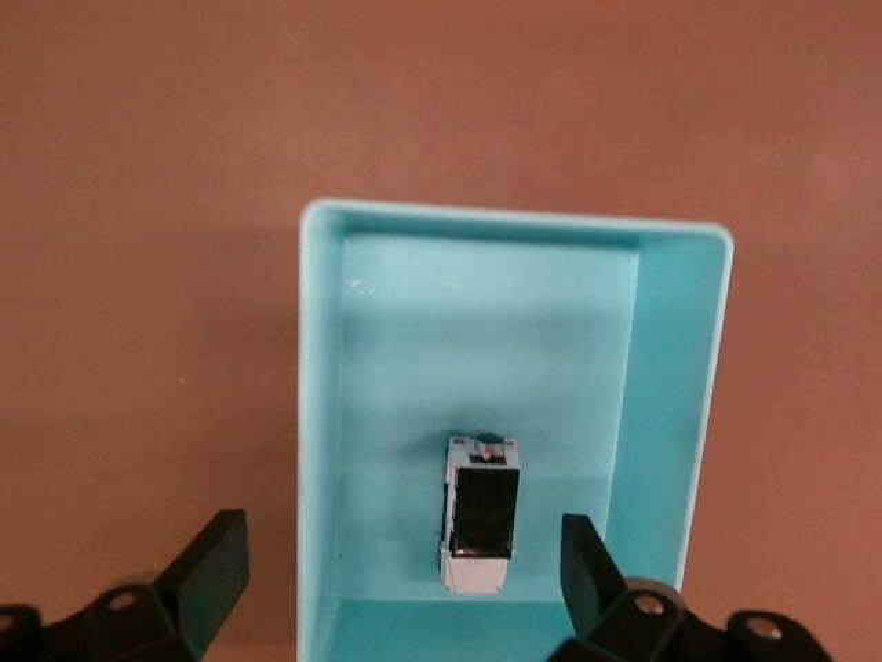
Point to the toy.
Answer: (480, 513)
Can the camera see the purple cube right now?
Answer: no
